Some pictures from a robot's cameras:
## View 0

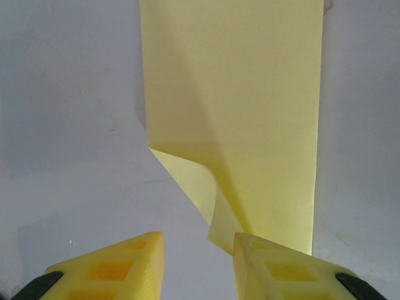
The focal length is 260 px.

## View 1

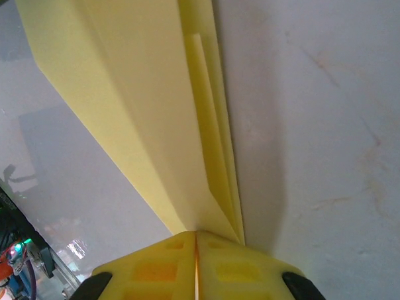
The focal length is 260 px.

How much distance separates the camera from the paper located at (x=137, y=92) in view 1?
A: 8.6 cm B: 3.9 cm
A
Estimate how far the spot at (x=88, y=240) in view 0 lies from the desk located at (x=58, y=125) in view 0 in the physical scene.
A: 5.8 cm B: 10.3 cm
B
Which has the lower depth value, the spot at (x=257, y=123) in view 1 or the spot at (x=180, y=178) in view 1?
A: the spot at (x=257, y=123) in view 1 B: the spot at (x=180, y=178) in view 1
A
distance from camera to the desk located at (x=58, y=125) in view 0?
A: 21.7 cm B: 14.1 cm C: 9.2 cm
A
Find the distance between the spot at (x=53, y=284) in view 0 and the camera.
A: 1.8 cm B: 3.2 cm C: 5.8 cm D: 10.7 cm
C
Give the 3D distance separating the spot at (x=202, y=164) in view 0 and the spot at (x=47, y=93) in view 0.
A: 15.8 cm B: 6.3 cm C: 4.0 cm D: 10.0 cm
A
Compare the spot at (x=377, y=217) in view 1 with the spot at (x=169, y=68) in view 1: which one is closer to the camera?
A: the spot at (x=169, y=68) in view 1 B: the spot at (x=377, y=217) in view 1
B
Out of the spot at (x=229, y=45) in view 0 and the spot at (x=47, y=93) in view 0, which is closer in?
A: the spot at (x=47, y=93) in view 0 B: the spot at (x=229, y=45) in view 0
B
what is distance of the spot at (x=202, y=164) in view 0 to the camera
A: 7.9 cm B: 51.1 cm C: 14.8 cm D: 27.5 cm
C
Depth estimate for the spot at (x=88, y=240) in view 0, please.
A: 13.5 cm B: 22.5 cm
B
